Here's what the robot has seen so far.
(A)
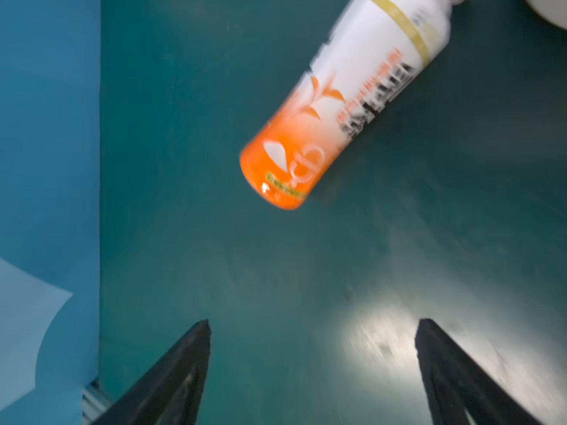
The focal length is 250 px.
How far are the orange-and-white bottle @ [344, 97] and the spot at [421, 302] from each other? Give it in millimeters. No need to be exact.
Around 145 millimetres
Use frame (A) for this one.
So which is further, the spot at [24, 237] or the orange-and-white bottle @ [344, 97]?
The spot at [24, 237]
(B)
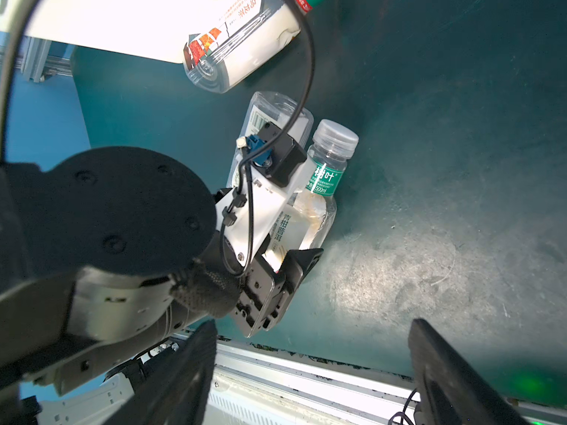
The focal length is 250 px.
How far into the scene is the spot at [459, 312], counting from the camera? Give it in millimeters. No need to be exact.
Around 216 millimetres
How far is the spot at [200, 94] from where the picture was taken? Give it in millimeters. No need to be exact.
Around 394 millimetres
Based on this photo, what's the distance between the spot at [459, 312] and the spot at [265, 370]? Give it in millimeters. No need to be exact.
Around 311 millimetres
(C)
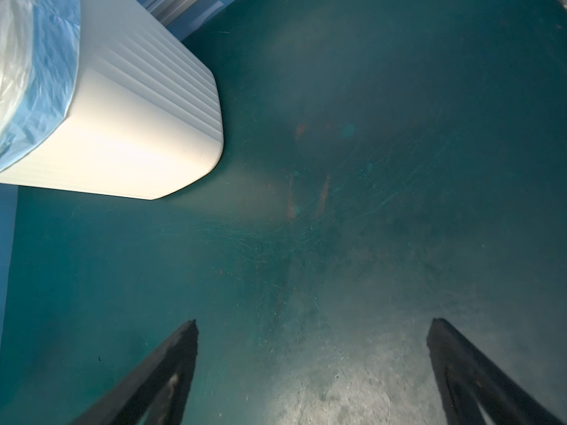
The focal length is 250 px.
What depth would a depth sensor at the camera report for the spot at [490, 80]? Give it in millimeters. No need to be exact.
Around 229 millimetres
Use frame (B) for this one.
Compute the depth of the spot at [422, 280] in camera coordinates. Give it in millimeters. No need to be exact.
Around 232 millimetres
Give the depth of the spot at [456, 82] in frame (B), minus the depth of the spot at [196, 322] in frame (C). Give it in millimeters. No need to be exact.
-208 millimetres
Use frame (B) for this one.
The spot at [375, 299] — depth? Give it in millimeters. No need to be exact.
Around 268 millimetres
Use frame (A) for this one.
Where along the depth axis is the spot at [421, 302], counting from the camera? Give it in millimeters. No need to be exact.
Around 178 millimetres
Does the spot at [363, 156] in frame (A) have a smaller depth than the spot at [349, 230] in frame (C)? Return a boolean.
True
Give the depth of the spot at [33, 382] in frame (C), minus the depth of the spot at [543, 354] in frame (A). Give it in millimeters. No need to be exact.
434 millimetres
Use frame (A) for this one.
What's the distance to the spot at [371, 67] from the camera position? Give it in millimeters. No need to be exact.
Around 131 millimetres
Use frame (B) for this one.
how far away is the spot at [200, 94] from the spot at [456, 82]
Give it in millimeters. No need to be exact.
Around 350 millimetres
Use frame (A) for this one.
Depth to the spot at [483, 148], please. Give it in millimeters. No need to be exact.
Around 147 millimetres
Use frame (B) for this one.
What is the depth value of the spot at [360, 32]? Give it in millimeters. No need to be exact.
Around 219 millimetres
